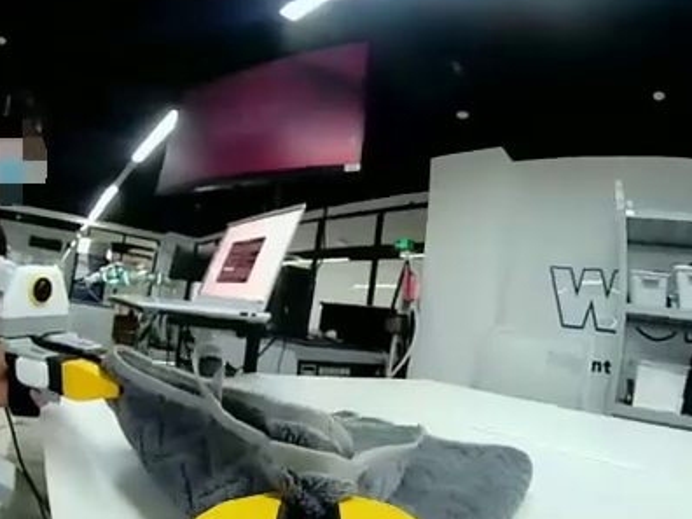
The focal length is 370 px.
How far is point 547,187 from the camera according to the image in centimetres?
266.5

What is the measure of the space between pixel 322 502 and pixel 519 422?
2.252 ft

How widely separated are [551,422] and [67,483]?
83.3 centimetres

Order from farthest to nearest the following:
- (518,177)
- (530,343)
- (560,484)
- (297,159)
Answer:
1. (518,177)
2. (530,343)
3. (297,159)
4. (560,484)

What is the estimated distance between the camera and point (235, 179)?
81.2 cm

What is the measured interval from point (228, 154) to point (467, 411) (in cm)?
78.7

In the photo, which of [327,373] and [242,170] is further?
[327,373]

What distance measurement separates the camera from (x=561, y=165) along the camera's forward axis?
2.634 m

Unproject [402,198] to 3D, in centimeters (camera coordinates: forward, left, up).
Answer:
(413.8, -65.0, 70.3)

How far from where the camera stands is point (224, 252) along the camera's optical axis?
931 mm

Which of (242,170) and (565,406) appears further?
(565,406)

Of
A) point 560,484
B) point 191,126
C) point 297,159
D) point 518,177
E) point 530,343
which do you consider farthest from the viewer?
point 518,177

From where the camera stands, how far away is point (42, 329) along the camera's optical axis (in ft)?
0.776

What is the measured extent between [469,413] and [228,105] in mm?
928

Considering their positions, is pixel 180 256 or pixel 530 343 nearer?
pixel 530 343

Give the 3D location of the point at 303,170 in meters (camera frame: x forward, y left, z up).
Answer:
(0.736, 0.083, 0.183)

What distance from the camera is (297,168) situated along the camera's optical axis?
74.1 centimetres

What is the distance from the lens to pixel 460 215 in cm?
304.7

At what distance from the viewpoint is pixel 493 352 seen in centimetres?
126.7

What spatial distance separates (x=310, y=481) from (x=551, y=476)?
360mm

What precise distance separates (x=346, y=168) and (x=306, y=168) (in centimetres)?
8.7

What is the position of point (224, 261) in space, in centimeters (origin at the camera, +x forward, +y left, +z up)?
(90.8, 30.8, 0.0)

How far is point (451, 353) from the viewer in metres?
2.710
